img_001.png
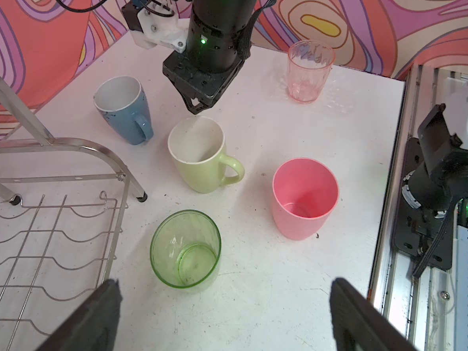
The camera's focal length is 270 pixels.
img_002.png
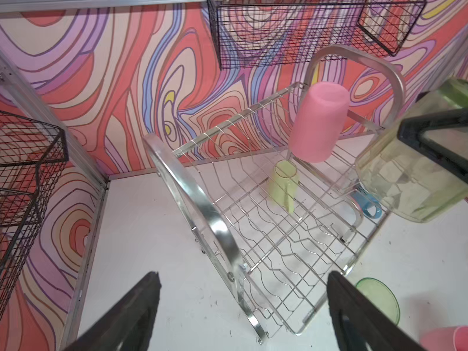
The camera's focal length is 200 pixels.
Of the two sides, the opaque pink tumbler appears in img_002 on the right.
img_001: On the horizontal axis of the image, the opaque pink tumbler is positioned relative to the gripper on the right.
